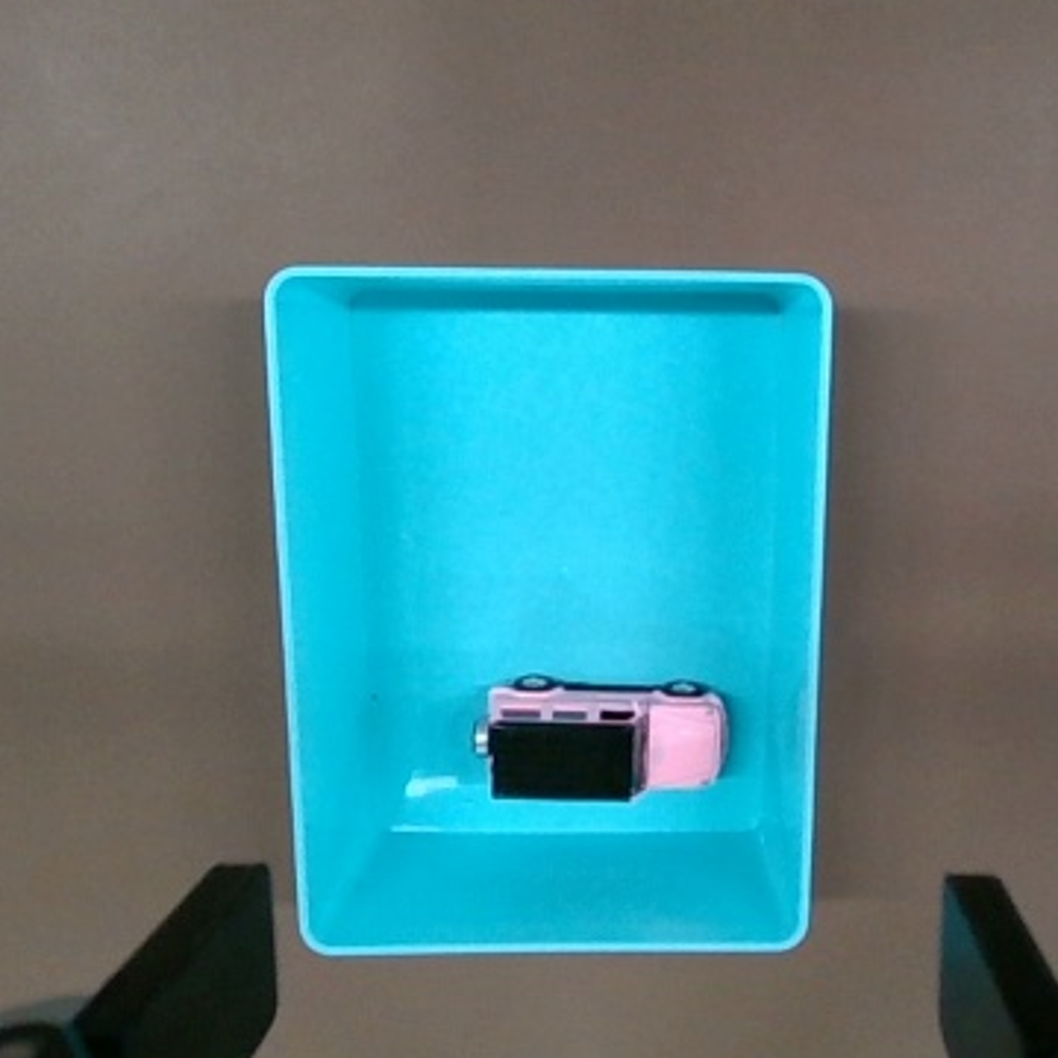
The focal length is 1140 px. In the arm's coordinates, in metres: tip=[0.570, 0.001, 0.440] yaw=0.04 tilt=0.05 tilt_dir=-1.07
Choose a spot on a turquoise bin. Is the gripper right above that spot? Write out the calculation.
Turquoise bin: at (556, 471)
Going straight down, the gripper lands at: (644, 470)
Offset right in the image ≈ -0.045 m
Offset up in the image ≈ 0.000 m
Image right, in the arm's axes = (cos(yaw), sin(yaw)) = (cos(0.04), sin(0.04)) = (0.999, 0.040)
Image up, in the arm's axes = (-sin(yaw), cos(yaw)) = (-0.040, 0.999)
Move = offset right * image right + offset up * image up = -0.045 * (0.999, 0.040) + 0.000 * (-0.040, 0.999) = (-0.045, -0.002) m
New position = tip + move = (0.570, 0.001) + (-0.045, -0.002) = (0.525, -0.001) m
Length of the move = sqrt((-0.045)^2 + (-0.002)^2) = 0.045 m
Lined up (within 0.02 m)? 0.045 >= 0.02, so no
